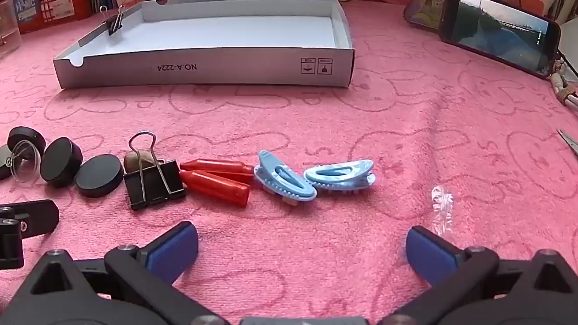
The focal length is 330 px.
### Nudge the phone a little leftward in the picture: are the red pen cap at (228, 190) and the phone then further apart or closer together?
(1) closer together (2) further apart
1

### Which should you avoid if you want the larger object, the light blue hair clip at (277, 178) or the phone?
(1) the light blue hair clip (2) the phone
1

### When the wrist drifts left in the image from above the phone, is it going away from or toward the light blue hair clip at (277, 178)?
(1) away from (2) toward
2

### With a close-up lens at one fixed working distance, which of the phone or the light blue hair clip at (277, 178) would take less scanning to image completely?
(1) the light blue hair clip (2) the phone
1

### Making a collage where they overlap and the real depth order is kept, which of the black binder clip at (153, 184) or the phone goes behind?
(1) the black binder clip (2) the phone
2

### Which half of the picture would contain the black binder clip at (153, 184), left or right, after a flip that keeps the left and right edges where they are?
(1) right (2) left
2

